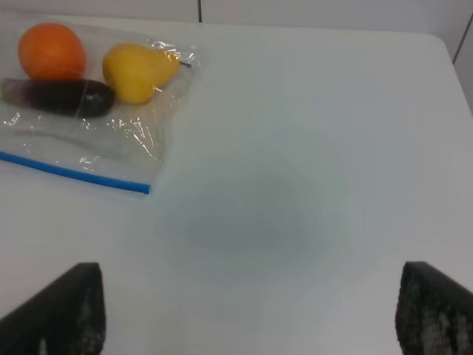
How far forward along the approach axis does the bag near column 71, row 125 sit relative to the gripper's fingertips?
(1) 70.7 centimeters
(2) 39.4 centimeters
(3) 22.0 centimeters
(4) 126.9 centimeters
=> 2
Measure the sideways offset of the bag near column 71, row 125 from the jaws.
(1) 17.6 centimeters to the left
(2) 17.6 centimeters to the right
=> 1
